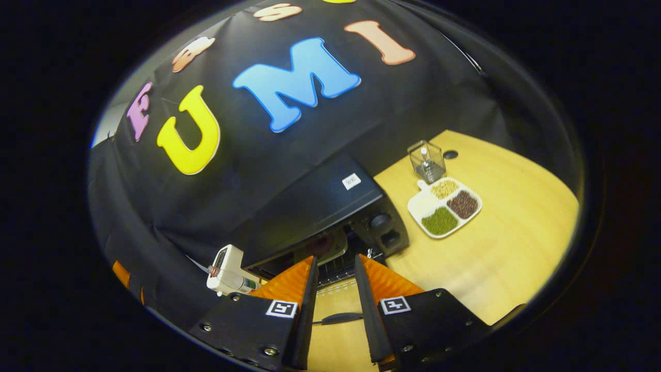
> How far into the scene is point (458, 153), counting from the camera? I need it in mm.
roughly 423 mm
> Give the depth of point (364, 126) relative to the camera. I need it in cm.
roughly 47.8 cm
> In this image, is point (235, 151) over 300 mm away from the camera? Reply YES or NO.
YES
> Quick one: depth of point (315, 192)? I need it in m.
roughly 0.341 m
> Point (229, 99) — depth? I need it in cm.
roughly 35.6 cm
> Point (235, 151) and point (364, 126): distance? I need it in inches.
roughly 16.5 in
